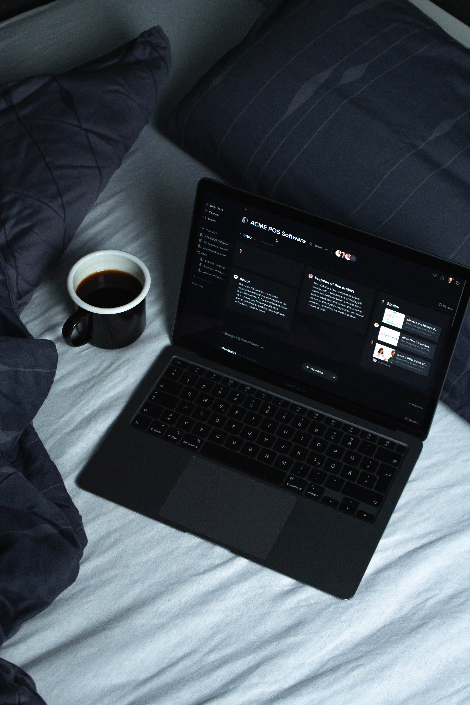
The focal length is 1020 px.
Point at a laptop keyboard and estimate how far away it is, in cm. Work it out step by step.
Location: (272, 438)
Edges: (151, 392), (390, 483)
Apparent size = sqrt((390 - 151)^2 + (483 - 392)^2) = 256 px
Real size ≈ 26.7 cm
Distance from the camera = focal length * real size / apparent size = 1020 * 26.7 / 256 = 106.4 cm
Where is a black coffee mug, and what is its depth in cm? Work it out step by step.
Location: (103, 318)
Edges: (96, 347), (118, 249)
Apparent size = sqrt((118 - 96)^2 + (347 - 249)^2) = 100 px
Real size ≈ 10.8 cm
Distance from the camera = focal length * real size / apparent size = 1020 * 10.8 / 100 = 110.2 cm
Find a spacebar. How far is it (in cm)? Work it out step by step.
Location: (242, 463)
Edges: (201, 446), (283, 479)
Apparent size = sqrt((283 - 201)^2 + (479 - 446)^2) = 88 px
Real size ≈ 9.1 cm
Distance from the camera = focal length * real size / apparent size = 1020 * 9.1 / 88 = 105.5 cm
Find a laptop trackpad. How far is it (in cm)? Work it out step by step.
Location: (227, 507)
Edges: (173, 488), (282, 527)
Apparent size = sqrt((282 - 173)^2 + (527 - 488)^2) = 116 px
Real size ≈ 11.7 cm
Distance from the camera = focal length * real size / apparent size = 1020 * 11.7 / 116 = 102.9 cm
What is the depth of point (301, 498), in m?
1.041
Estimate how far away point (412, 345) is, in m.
1.034
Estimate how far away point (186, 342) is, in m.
1.133
